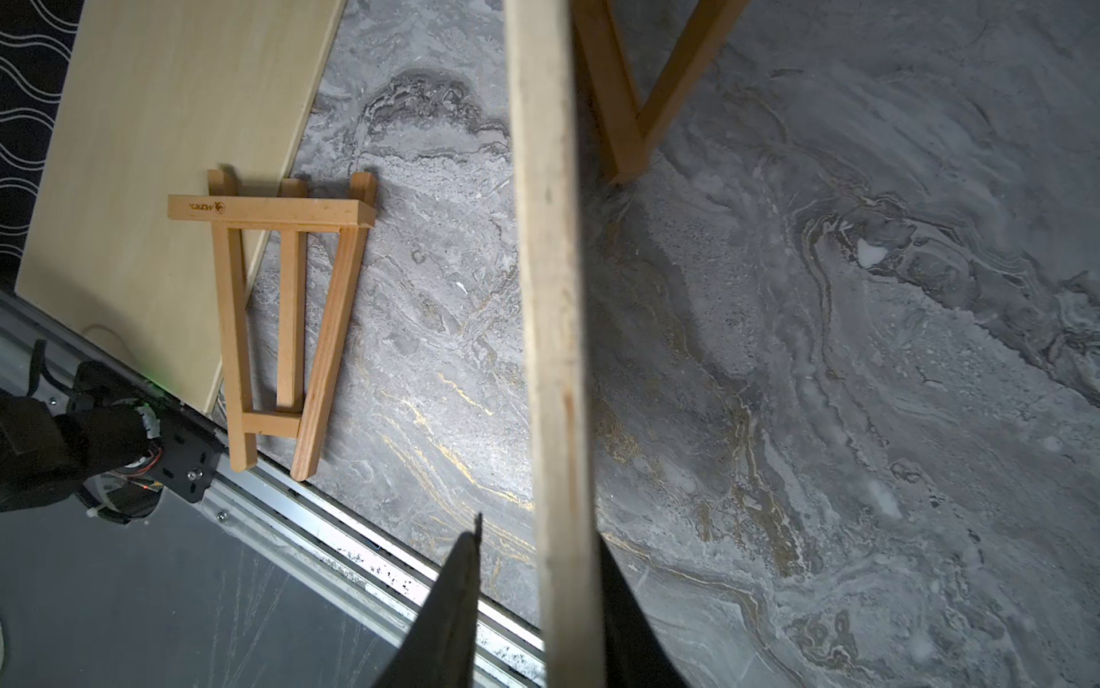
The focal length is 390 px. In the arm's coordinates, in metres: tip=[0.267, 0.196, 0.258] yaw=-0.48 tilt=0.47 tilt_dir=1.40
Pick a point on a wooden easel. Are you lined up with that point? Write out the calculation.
Wooden easel: at (292, 213)
Where the gripper would land: (577, 393)
Error right in the picture ~ -0.256 m
Error up in the picture ~ 0.148 m
Picture right, in the arm's axes = (cos(yaw), sin(yaw)) = (cos(-0.48), sin(-0.48)) = (0.887, -0.462)
Picture up, in the arm's axes = (-sin(yaw), cos(yaw)) = (0.462, 0.887)
Move = error right * picture right + error up * picture up = -0.256 * (0.887, -0.462) + 0.148 * (0.462, 0.887) = (-0.159, 0.250) m
Target = tip + move = (0.267, 0.196) + (-0.159, 0.250) = (0.108, 0.446) m
Length of the move = sqrt((-0.159)**2 + 0.250**2) = 0.296 m
Lined up (within 0.02 m)? 0.296 >= 0.02, so no
